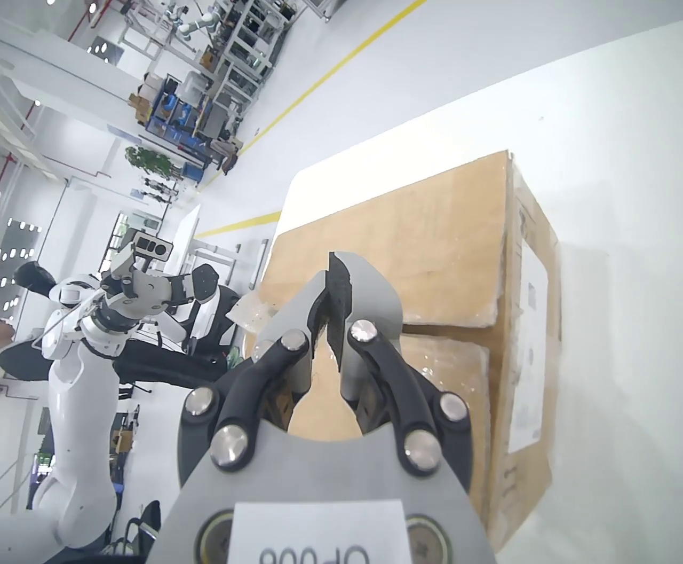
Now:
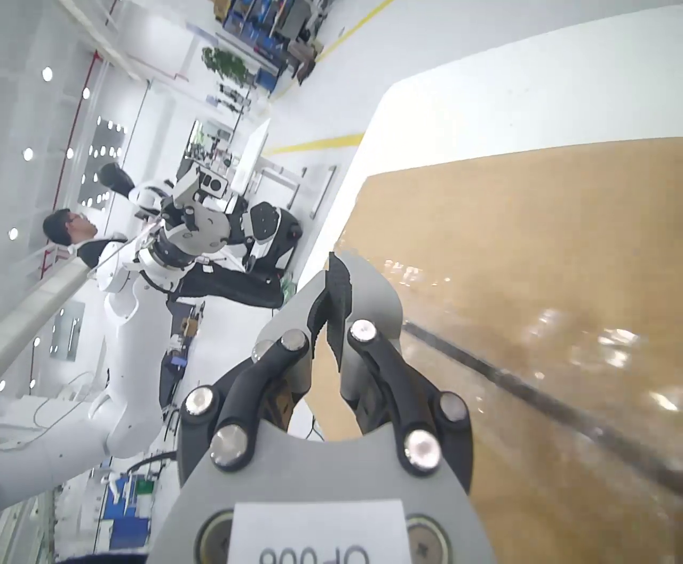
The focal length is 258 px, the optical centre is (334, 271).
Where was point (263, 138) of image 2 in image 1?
[194, 222]
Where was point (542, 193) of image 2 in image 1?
[356, 221]
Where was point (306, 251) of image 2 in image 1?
[250, 322]
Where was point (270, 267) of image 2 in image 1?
[213, 346]
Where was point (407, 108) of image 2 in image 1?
[310, 186]
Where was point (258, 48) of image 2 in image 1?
[182, 146]
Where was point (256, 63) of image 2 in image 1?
[181, 159]
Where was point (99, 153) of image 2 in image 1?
[8, 255]
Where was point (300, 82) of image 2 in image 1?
[225, 172]
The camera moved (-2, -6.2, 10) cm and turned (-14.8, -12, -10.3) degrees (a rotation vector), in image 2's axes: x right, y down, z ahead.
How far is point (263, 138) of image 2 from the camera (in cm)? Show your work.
In image 1: (194, 222)
Lens distortion: small
Without the rotation = (194, 222) rotated by (14.8, 12, 10.3) degrees = (265, 135)
Parallax in y = 135 - 138 = -3 px, too small to triangulate
Depth by eye ≈ 177.1 cm
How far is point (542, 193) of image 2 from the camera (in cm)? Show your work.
In image 1: (356, 221)
Lens distortion: too large to triangulate
Depth by eye ≈ 12.3 cm
